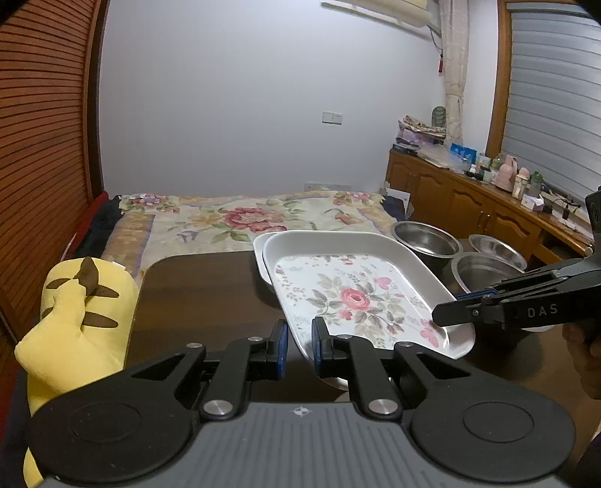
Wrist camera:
(1) Tell me the distance between the camera and the yellow plush toy at pixel (75, 319). (Unit: cm)
Solution: 32 centimeters
(2) What depth does the camera see the spot at (293, 166) at in cm?
Solution: 215 centimeters
(3) Between the spot at (454, 186) and the spot at (322, 286), which is at greater depth?
Solution: the spot at (454, 186)
